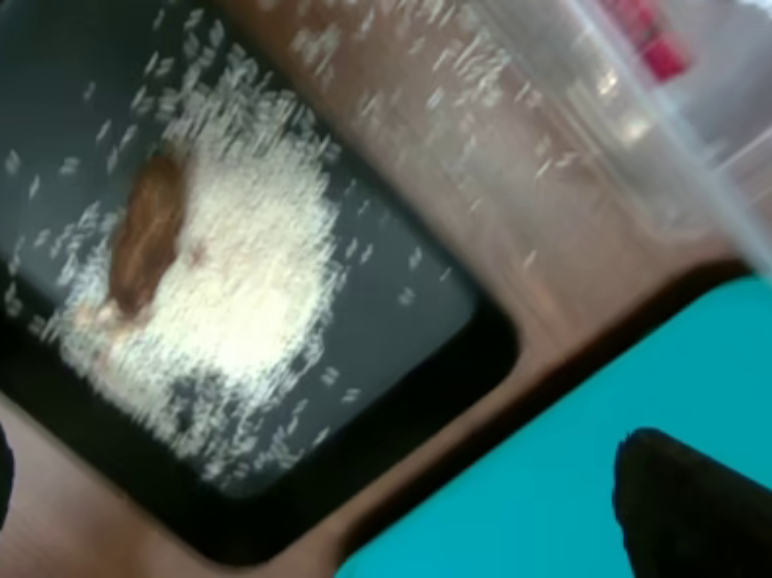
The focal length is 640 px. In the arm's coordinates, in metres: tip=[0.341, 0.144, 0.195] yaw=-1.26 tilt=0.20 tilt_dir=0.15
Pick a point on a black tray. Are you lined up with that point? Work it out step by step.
Black tray: pixel (26, 22)
Spot straight below the gripper: (302, 192)
Error right in the picture: about -0.115 m
Error up in the picture: about 0.073 m
Picture right, in the arm's axes = (cos(yaw), sin(yaw)) = (cos(-1.26), sin(-1.26)) = (0.306, -0.952)
Picture up, in the arm's axes = (-sin(yaw), cos(yaw)) = (0.952, 0.306)
Move = error right * picture right + error up * picture up = -0.115 * (0.306, -0.952) + 0.073 * (0.952, 0.306) = (0.034, 0.132) m
Target = tip + move = (0.341, 0.144) + (0.034, 0.132) = (0.375, 0.276) m
Distance to move = sqrt(0.034^2 + 0.132^2) = 0.136 m
Lined up (within 0.02 m)? 0.136 >= 0.02, so no
